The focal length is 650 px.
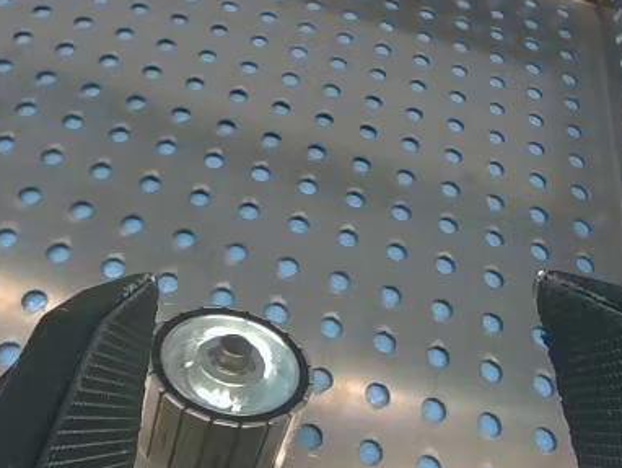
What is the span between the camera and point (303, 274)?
0.194m

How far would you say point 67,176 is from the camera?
0.194 meters

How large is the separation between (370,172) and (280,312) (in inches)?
2.52

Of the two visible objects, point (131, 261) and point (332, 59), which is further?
point (332, 59)

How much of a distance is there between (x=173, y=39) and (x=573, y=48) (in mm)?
173

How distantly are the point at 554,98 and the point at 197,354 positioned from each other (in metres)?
0.192

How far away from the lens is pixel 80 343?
0.075 metres

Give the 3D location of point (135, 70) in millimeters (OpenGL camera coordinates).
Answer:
(-62, 58, -224)

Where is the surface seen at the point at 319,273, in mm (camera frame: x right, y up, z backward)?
(2, -12, -195)

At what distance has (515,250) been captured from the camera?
21.6 cm

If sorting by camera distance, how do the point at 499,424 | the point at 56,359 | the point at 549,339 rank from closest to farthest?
1. the point at 56,359
2. the point at 549,339
3. the point at 499,424

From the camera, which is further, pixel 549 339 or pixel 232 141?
pixel 232 141

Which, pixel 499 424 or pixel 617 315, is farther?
pixel 499 424

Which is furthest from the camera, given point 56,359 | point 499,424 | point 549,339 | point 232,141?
point 232,141

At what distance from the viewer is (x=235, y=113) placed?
0.224m

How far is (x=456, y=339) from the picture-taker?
192 mm

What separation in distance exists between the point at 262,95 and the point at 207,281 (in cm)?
8.0

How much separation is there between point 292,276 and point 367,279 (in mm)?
23

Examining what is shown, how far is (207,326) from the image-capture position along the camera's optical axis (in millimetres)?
146

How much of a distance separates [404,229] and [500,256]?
33mm

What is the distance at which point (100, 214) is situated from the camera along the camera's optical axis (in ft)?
0.622

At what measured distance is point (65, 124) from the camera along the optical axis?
0.207 m

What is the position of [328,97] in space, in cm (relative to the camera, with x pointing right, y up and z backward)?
(0.6, 5.0, -23.8)
